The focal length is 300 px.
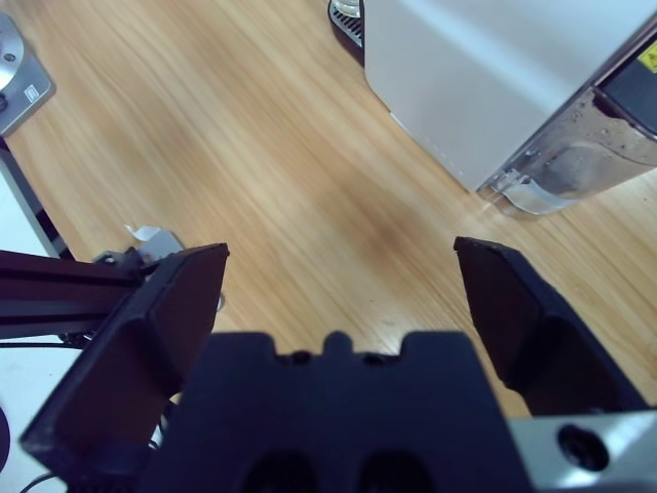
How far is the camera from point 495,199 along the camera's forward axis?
31.9 centimetres

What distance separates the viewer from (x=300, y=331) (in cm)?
32.0

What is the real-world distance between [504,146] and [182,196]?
0.33 m

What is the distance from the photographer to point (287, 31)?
367 millimetres

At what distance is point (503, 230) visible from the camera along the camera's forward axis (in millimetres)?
315

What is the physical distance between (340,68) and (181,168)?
220mm

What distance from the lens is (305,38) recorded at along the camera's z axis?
364mm

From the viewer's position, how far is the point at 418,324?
0.31m

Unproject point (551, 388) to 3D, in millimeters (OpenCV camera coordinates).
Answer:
(53, 32, 75)

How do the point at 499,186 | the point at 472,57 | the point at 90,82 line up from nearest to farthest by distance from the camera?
the point at 472,57, the point at 499,186, the point at 90,82

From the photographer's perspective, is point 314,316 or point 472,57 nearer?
point 472,57

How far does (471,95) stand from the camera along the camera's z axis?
222mm

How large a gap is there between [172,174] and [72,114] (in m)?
0.17

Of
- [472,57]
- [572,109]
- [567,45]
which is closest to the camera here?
[567,45]

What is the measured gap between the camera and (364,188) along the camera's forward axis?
0.33 m

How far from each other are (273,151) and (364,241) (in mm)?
148

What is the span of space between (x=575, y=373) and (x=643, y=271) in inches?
13.49

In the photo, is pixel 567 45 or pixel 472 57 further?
pixel 472 57

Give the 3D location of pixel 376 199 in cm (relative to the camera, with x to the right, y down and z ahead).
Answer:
(4.2, -6.7, 33.1)

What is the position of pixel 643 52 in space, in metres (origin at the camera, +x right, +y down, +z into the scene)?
(0.164, -0.112, 0.153)

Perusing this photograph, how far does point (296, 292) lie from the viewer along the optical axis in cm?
32.5

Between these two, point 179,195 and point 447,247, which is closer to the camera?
point 447,247

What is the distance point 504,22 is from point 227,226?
0.964 feet
